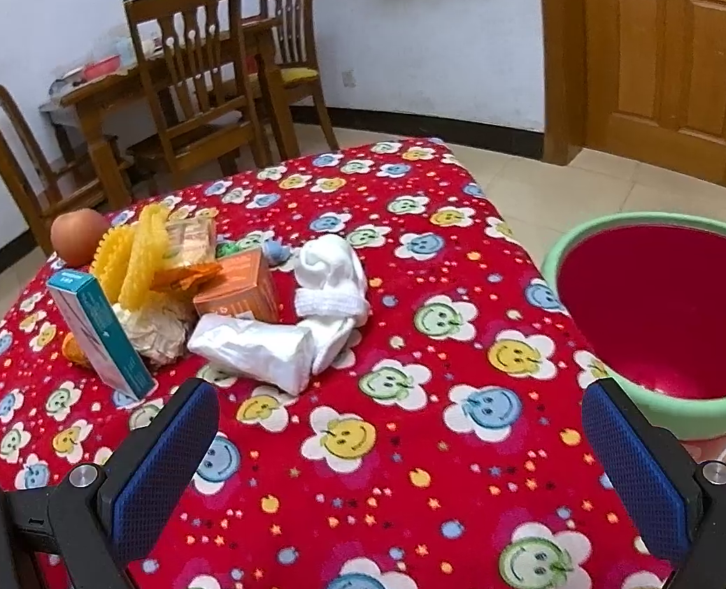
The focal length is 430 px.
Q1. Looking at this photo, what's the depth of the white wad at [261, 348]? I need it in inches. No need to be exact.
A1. 9 in or so.

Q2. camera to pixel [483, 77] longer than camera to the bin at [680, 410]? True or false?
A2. true

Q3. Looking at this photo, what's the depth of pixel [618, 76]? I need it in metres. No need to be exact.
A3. That's 1.37 m.

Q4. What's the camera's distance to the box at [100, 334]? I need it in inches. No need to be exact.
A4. The camera is 9 in from the box at [100, 334].

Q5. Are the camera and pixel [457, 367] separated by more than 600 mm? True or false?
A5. false

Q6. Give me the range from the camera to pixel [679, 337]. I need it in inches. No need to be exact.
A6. Its depth is about 16 in.

